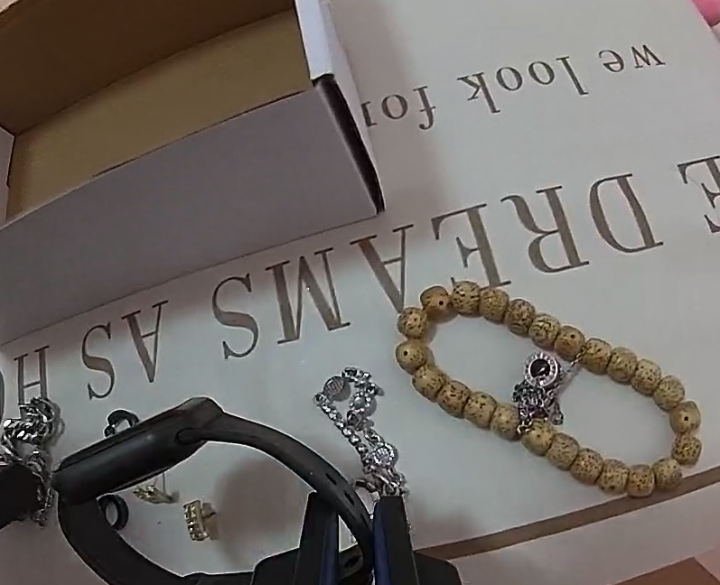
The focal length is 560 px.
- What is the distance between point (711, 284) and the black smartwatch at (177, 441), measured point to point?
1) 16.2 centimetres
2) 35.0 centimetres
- 1)
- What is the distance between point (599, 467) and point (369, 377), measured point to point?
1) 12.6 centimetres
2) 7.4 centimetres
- 2)
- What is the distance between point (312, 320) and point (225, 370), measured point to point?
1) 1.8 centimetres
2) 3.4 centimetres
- 2)
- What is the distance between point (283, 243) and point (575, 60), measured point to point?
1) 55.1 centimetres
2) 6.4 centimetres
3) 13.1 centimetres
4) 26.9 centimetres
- 3)
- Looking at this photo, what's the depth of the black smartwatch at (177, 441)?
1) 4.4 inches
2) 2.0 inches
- 1)
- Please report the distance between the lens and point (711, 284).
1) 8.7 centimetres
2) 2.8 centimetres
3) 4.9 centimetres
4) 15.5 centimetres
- 4)
